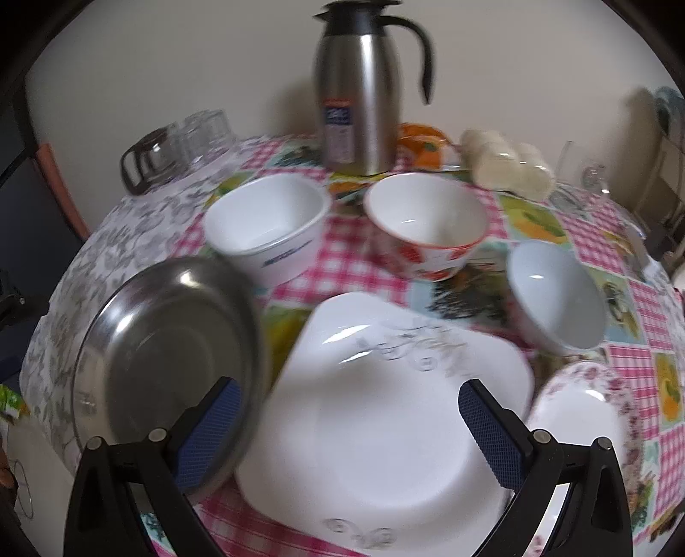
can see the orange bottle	No.
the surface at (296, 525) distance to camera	10.9 cm.
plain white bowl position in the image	(556, 291)
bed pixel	No bed visible.
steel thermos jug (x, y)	(359, 94)
